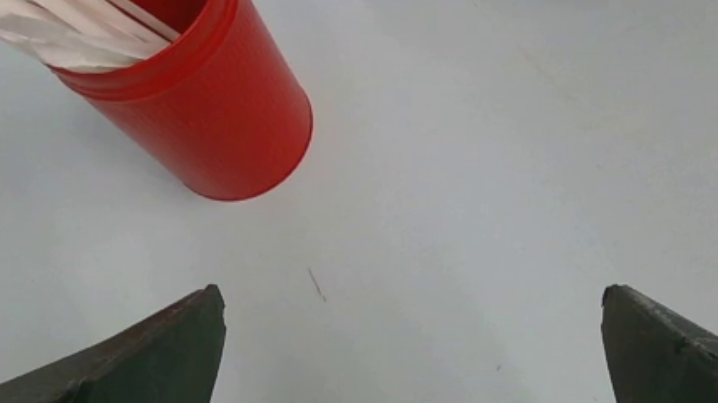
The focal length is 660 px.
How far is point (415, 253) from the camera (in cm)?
41.5
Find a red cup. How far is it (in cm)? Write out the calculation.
Pixel: (216, 106)
Opposite edges: (93, 103), (256, 11)
Apparent span = √((256 − 93)² + (103 − 11)²) = 187 px
Actual span ≈ 9.8 cm
Depth = focal length × actual span / apparent span = 660 × 9.8 / 187 = 34.6 cm
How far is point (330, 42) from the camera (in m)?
0.482
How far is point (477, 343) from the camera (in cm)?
38.9
